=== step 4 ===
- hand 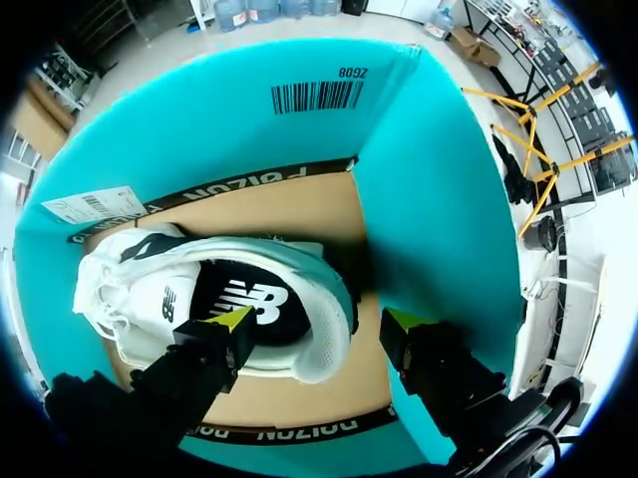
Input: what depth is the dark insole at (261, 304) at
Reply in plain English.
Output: The depth of the dark insole at (261, 304) is 13.9 centimetres.
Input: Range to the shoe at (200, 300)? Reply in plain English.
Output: Looking through the camera, the shoe at (200, 300) is about 13.1 centimetres away.
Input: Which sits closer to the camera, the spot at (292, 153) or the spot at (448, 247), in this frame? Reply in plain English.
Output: Of the spot at (292, 153) and the spot at (448, 247), the shallower in depth is the spot at (448, 247).
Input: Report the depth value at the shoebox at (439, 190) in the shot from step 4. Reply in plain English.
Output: The shoebox at (439, 190) in the shot from step 4 sits 8.0 centimetres from the camera.
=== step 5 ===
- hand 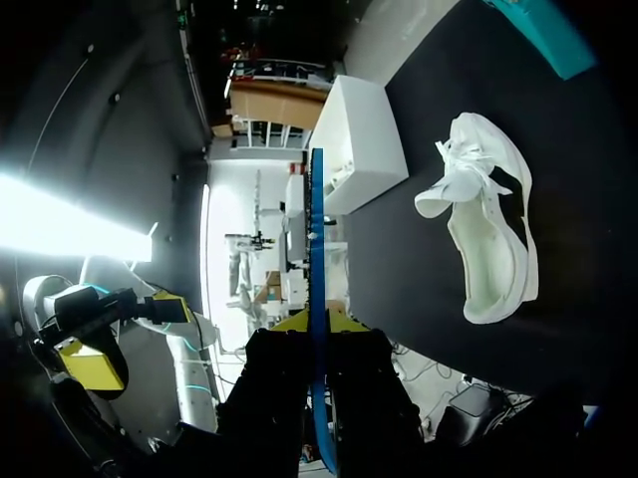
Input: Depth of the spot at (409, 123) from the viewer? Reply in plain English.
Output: In camera coordinates, the spot at (409, 123) has a depth of 41.4 centimetres.
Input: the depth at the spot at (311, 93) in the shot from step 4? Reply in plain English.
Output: The spot at (311, 93) in the shot from step 4 sits 8.1 centimetres from the camera.
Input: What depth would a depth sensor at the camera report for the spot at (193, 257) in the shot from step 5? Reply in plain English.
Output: From the lens, the spot at (193, 257) in the shot from step 5 is about 422.0 centimetres away.
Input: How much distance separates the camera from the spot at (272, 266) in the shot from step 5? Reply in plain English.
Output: The spot at (272, 266) in the shot from step 5 has a depth from the camera of 443.7 centimetres.
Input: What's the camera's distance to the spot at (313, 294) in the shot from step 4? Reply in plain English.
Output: The estimated depth of the spot at (313, 294) in the shot from step 4 from the camera is 8.1 centimetres.
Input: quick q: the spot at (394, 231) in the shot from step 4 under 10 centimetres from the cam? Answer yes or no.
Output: no
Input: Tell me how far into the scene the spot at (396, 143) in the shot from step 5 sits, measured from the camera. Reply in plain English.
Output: The spot at (396, 143) in the shot from step 5 lies at roughly 44.4 centimetres from the camera.
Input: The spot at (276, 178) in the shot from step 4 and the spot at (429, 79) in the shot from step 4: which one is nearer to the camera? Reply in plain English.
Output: Between the spot at (429, 79) in the shot from step 4 and the spot at (276, 178) in the shot from step 4, the nearer to the camera turns out to be the spot at (429, 79) in the shot from step 4.
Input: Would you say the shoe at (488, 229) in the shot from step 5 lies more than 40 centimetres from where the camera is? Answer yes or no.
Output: no
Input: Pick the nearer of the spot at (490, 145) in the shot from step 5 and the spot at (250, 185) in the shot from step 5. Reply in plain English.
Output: From the camera's viewpoint, the closer of the spot at (490, 145) in the shot from step 5 and the spot at (250, 185) in the shot from step 5 is the spot at (490, 145) in the shot from step 5.
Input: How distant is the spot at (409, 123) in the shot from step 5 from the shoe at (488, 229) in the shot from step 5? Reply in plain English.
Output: The Euclidean distance from the shoe at (488, 229) in the shot from step 5 to the spot at (409, 123) in the shot from step 5 measures 32.7 centimetres.
